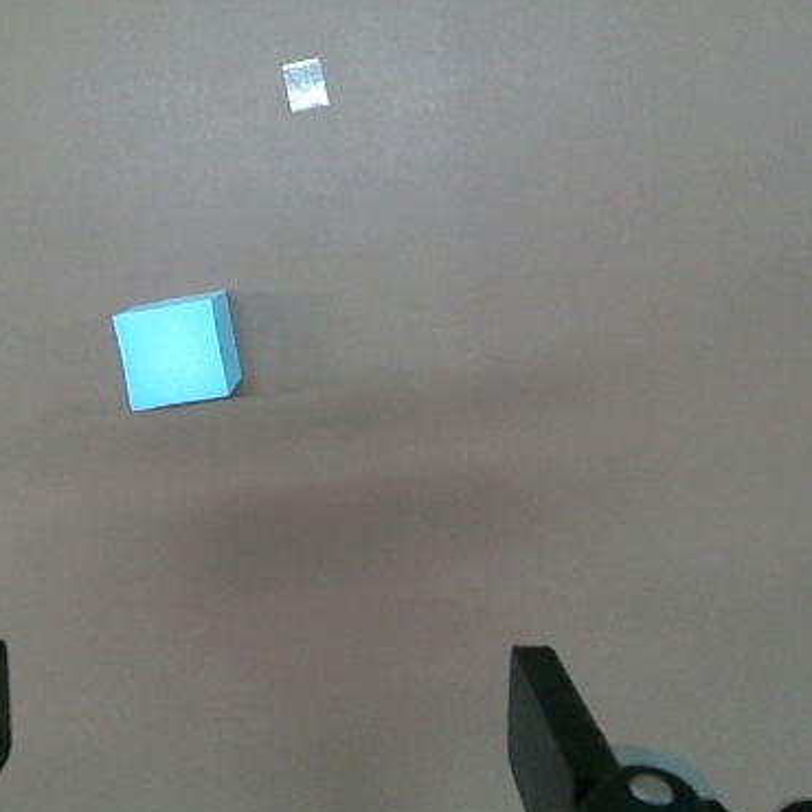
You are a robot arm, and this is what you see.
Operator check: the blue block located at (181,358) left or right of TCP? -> Left.
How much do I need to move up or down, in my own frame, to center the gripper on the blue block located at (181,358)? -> Up: 0.9 inches.
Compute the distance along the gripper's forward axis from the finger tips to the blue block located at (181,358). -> 13.5 inches.
